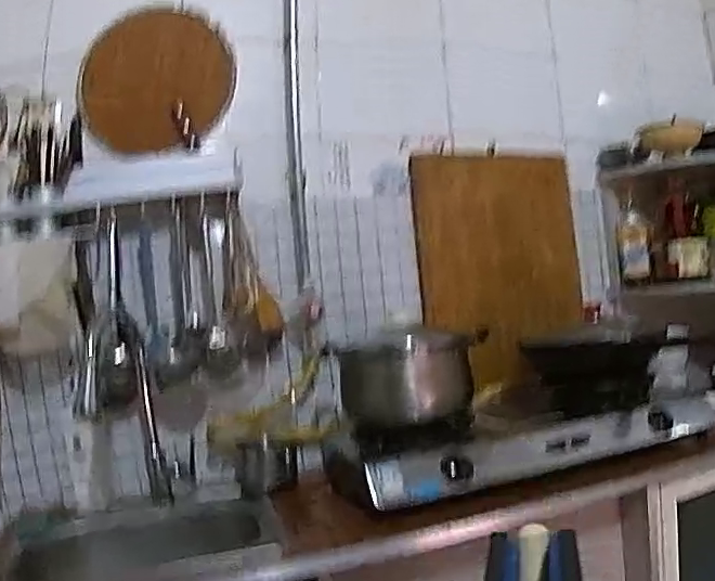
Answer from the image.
**Identify whichever of the point at (453, 34) and the point at (92, 545) lies farther from the camera.**
point at (453, 34)

**Depth check: is the point at (312, 86) in front of the point at (406, 403) from the camera's point of view?**
No

**Looking at this photo, what's the depth of the point at (470, 448)? Use cm. Leave out the unit.**
104

**Which sits further from the lens, the point at (90, 195) or the point at (376, 180)?**
point at (376, 180)

**Not the pixel distance, the real one: how far is the point at (90, 195) from the point at (92, 545)? Use cm. Leave out the unit.**
68

